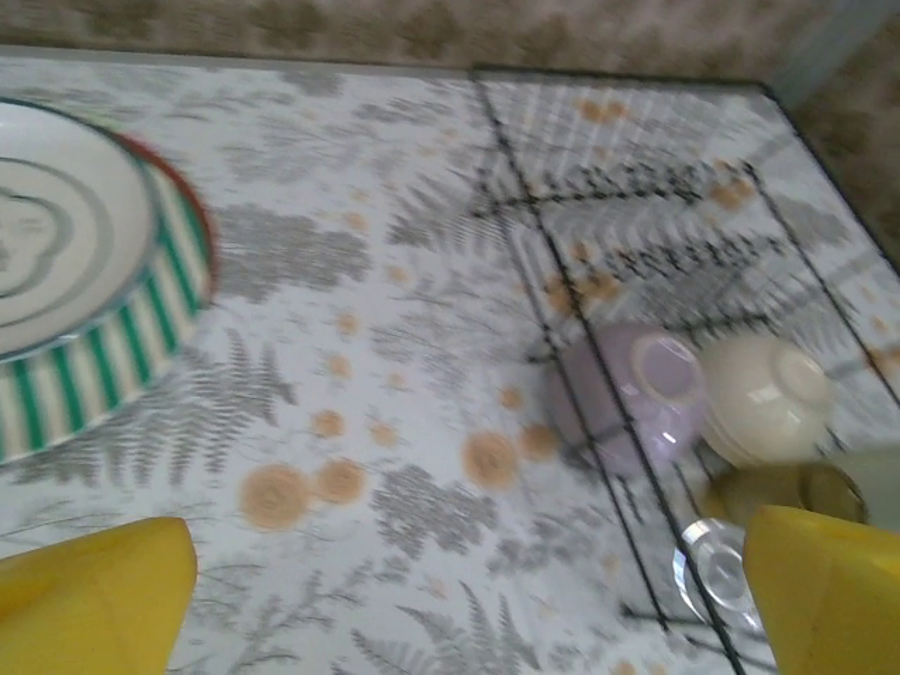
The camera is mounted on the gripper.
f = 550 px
As seen in the photo, from the lavender bowl seen at x=654, y=369 the gripper is off to the left.
Horizontal move in the image needed to bring the lavender bowl seen at x=654, y=369 to the striped plate seen at x=61, y=390: left.
